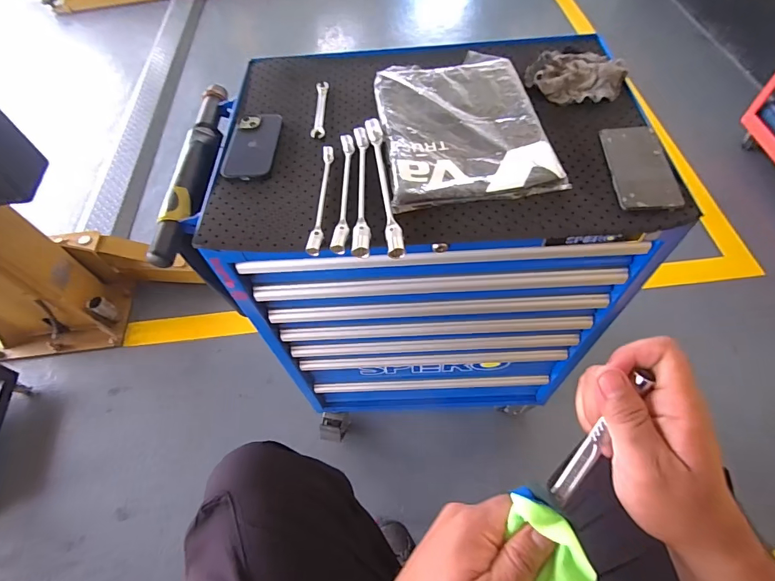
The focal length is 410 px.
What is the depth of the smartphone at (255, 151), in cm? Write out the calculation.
Edge pixels: (262, 114), (242, 180)
Actual size parallel to the image plane: about 11.1 cm
Apparent size = sqrt((262 - 242)^2 + (180 - 114)^2) = 69 px
Distance = focal length * actual size / apparent size = 410 * 11.1 / 69 = 66.0 cm
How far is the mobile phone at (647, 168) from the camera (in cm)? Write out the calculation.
Edge pixels: (629, 127), (654, 209)
Actual size parallel to the image plane: about 12.1 cm
Apparent size = sqrt((654 - 629)^2 + (209 - 127)^2) = 86 px
Distance = focal length * actual size / apparent size = 410 * 12.1 / 86 = 57.7 cm
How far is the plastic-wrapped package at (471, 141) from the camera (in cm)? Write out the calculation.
Edge pixels: (391, 205), (567, 176)
Actual size parallel to the image plane: about 28.1 cm
Apparent size = sqrt((567 - 391)^2 + (205 - 176)^2) = 178 px
Distance = focal length * actual size / apparent size = 410 * 28.1 / 178 = 64.7 cm
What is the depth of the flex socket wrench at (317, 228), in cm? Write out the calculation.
Edge pixels: (331, 146), (312, 256)
Actual size parallel to the image plane: about 15.9 cm
Apparent size = sqrt((331 - 312)^2 + (256 - 146)^2) = 112 px
Distance = focal length * actual size / apparent size = 410 * 15.9 / 112 = 58.2 cm
